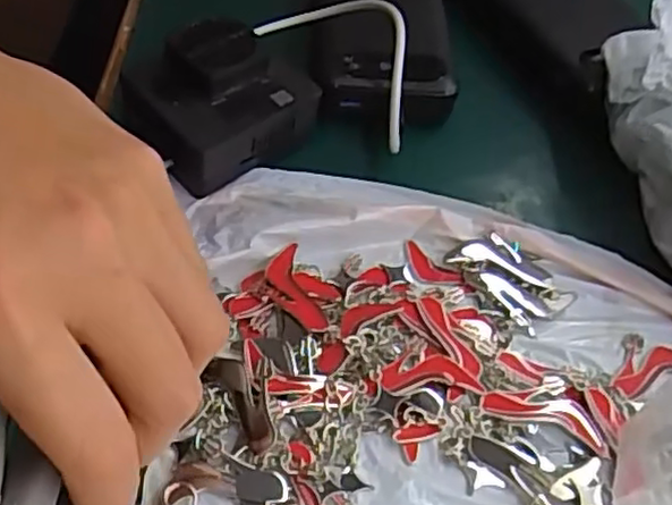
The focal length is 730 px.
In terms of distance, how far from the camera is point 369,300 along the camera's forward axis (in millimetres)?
324

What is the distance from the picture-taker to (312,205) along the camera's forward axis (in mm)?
349

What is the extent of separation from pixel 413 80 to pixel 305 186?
84mm

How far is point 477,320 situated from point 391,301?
0.038 m

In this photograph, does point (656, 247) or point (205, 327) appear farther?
point (656, 247)

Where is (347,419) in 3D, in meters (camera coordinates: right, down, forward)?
(0.003, 0.064, 0.284)

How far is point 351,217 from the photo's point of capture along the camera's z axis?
0.335 m

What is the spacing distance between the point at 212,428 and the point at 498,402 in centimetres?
11.4

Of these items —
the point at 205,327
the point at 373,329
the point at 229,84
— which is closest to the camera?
the point at 205,327

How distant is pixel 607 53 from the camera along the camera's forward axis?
396 mm

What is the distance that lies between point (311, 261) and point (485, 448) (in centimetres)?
10.8

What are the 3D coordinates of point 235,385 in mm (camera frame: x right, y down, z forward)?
(-41, 53, 286)

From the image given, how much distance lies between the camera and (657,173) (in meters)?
0.387

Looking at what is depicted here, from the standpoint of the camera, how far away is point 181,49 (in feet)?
1.139

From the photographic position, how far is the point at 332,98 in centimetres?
39.2

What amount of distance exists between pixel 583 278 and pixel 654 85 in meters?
0.093

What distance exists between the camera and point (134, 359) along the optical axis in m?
0.159

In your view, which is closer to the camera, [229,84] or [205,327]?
[205,327]

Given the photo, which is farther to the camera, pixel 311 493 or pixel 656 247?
pixel 656 247

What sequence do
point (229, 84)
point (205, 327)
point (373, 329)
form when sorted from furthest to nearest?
point (229, 84) → point (373, 329) → point (205, 327)

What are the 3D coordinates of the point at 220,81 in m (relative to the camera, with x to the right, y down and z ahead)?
(-0.057, -0.082, 0.345)

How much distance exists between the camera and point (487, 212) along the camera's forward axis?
0.365 meters

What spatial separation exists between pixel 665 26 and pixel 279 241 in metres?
0.201
